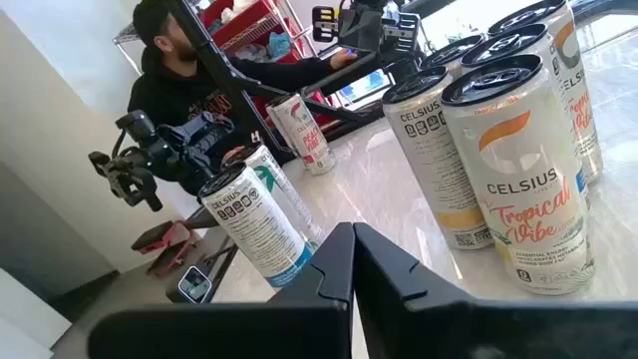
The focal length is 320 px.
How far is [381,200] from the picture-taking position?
0.428 meters

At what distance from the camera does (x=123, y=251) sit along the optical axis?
9.362 feet

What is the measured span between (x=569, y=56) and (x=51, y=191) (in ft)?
10.907

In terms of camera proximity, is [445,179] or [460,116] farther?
[445,179]

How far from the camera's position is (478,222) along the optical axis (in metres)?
0.267

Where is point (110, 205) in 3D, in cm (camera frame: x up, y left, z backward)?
(-21.6, 178.9, -265.5)

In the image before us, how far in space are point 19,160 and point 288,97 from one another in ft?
9.537

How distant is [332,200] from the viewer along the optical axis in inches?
19.61

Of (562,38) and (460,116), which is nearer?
(460,116)

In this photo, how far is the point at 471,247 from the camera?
284 mm

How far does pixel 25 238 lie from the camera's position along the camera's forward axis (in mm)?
2730

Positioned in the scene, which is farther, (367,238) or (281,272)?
(281,272)

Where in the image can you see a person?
(184, 70)

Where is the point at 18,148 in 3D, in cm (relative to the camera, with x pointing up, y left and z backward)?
(23.7, 229.7, -238.6)

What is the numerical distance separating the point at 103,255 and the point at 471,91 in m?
3.513

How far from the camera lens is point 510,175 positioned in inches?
7.39

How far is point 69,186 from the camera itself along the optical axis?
8.378ft

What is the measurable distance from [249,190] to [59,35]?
2883 millimetres
